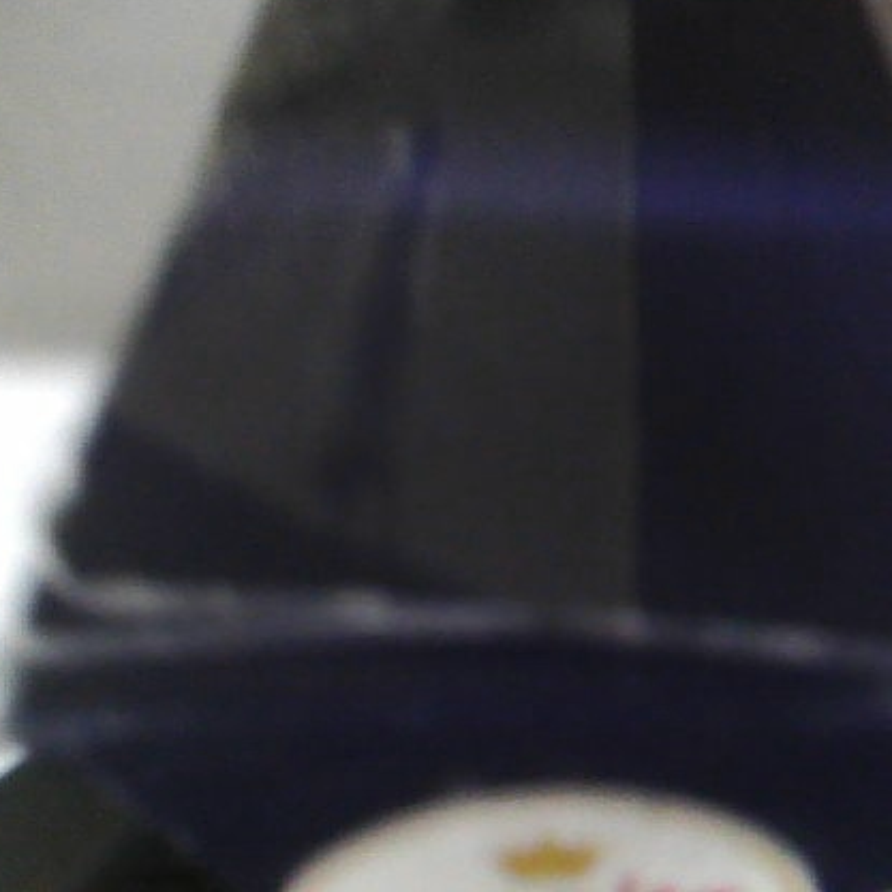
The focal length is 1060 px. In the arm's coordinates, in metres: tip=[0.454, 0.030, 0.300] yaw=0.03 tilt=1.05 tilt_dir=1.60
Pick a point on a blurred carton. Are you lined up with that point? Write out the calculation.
Blurred carton: pixel (614, 401)
Where the gripper would land if lowered straight down: (548, 609)
Gap right in the image ≈ 0.003 m
Gap up in the image ≈ -0.012 m (as if seen from straight overhead; perspective puts the point's pixel above the landing spot)
Image right, in the arm's axes = (cos(yaw), sin(yaw)) = (cos(0.03), sin(0.03)) = (1.000, 0.030)
Image up, in the arm's axes = (-sin(yaw), cos(yaw)) = (-0.030, 1.000)
Move = gap right · image right + gap up · image up = 0.003 · (1.000, 0.030) + (-0.012) · (-0.030, 1.000) = (0.003, -0.012) m
New position = tip + move = (0.454, 0.030) + (0.003, -0.012) = (0.457, 0.018) m
Distance to move = √(0.003² + (-0.012)²) = 0.012 m
Lined up (within 0.02 m)? 0.012 < 0.02, so yes
